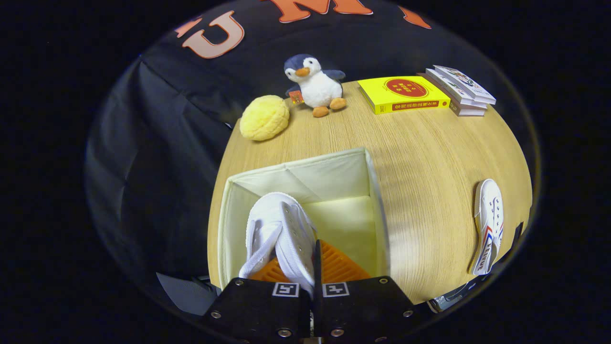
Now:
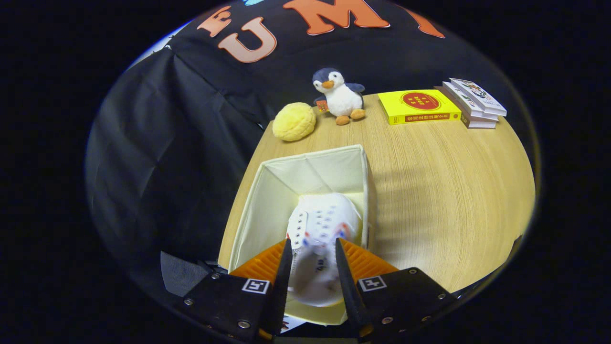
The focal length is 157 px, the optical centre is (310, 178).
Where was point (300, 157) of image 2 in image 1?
[279, 168]
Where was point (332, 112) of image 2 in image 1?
[308, 103]
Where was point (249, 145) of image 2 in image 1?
[217, 148]
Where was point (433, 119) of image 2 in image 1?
[421, 106]
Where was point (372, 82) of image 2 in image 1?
[350, 70]
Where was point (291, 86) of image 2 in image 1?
[260, 78]
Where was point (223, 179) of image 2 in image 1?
[195, 188]
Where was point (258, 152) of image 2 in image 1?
[227, 156]
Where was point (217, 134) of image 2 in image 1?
[183, 139]
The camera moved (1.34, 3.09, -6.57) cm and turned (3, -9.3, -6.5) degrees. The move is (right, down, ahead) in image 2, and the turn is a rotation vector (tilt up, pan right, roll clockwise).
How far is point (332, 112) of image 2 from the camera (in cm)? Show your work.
Same point in image 1: (308, 103)
Lens distortion: too large to triangulate
Depth by eye ~ 48.8 cm
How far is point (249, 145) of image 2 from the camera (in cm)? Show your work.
Same point in image 1: (217, 148)
Lens distortion: too large to triangulate
Depth by eye ~ 94.4 cm
